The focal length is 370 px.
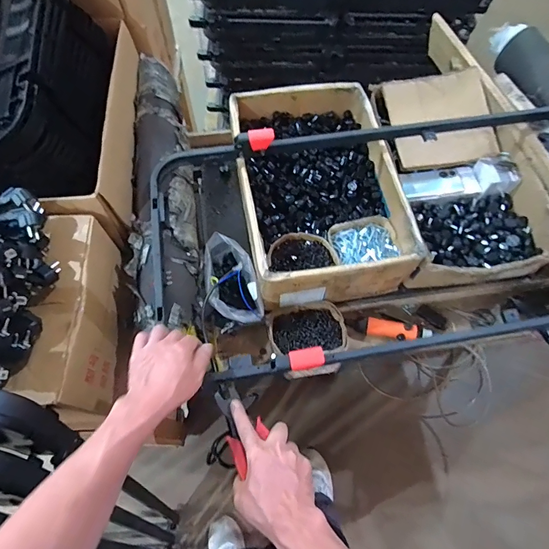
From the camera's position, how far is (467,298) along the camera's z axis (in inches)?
37.12

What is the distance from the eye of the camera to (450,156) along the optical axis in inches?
38.44

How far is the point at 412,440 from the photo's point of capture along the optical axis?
1.398 metres

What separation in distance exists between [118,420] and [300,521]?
0.824ft

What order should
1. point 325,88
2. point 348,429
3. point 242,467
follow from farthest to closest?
point 348,429 > point 325,88 > point 242,467

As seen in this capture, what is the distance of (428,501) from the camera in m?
1.311

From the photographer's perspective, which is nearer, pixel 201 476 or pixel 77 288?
pixel 77 288

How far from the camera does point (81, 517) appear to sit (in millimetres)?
380

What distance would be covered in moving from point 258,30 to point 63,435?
146.9cm

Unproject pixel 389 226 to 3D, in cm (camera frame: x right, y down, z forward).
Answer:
(28.0, -11.7, 90.6)

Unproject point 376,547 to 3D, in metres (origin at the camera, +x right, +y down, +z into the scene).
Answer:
(0.356, 0.951, 1.292)

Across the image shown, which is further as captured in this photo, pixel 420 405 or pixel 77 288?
pixel 420 405

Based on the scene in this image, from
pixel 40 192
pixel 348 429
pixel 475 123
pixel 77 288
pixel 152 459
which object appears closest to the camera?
pixel 77 288

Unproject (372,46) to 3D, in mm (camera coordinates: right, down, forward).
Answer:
(391, -915, 1489)

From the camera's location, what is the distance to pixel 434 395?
141.5 cm

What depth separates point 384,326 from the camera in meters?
0.879

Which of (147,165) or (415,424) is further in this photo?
(415,424)

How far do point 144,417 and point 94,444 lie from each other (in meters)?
0.059

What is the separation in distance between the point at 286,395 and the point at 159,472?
20.20 inches

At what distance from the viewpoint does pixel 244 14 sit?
1351 mm

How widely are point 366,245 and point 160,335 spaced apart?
1.757ft

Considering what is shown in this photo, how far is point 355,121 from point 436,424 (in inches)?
46.24

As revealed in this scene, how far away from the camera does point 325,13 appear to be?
1.370m
